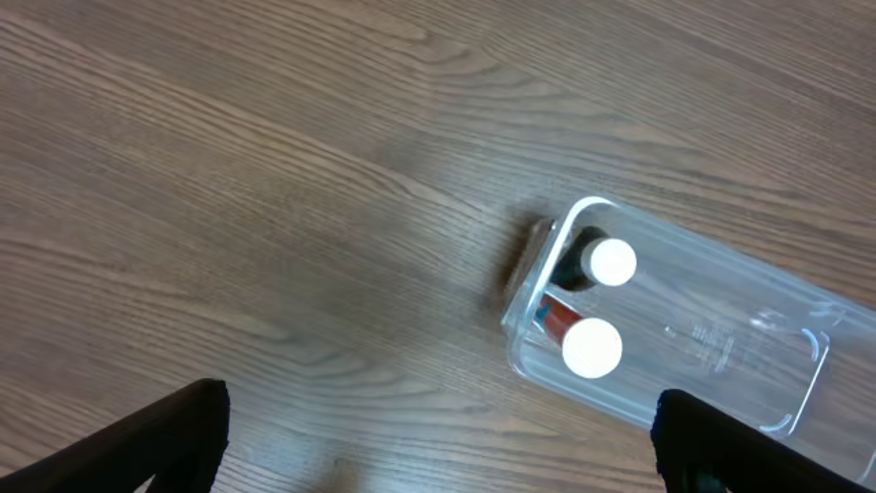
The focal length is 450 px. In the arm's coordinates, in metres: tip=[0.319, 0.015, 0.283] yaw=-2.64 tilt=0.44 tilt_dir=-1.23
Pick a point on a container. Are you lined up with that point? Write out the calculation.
Container: at (741, 336)
Where the gripper would land: (414, 279)
Offset right in the image ≈ 0.302 m
Offset up in the image ≈ -0.053 m
Image right, in the arm's axes = (cos(yaw), sin(yaw)) = (cos(-2.64), sin(-2.64)) = (-0.877, -0.481)
Image up, in the arm's axes = (-sin(yaw), cos(yaw)) = (0.481, -0.877)
Move = offset right × image right + offset up × image up = 0.302 × (-0.877, -0.481) + (-0.053) × (0.481, -0.877) = (-0.290, -0.099) m
Target = tip + move = (0.319, 0.015) + (-0.290, -0.099) = (0.029, -0.084) m
Distance to move = √((-0.290)² + (-0.099)²) = 0.306 m
Lined up (within 0.02 m)? 0.306 ≥ 0.02, so no
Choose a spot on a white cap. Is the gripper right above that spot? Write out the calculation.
White cap: at (591, 341)
Where the gripper would land: (414, 279)
Offset right in the image ≈ 0.099 m
Offset up in the image ≈ -0.023 m
Image right, in the arm's axes = (cos(yaw), sin(yaw)) = (cos(-2.64), sin(-2.64)) = (-0.877, -0.481)
Image up, in the arm's axes = (-sin(yaw), cos(yaw)) = (0.481, -0.877)
Move = offset right × image right + offset up × image up = 0.099 × (-0.877, -0.481) + (-0.023) × (0.481, -0.877) = (-0.098, -0.027) m
Target = tip + move = (0.319, 0.015) + (-0.098, -0.027) = (0.221, -0.012) m
Distance to move = √((-0.098)² + (-0.027)²) = 0.102 m
Lined up (within 0.02 m)? 0.102 ≥ 0.02, so no
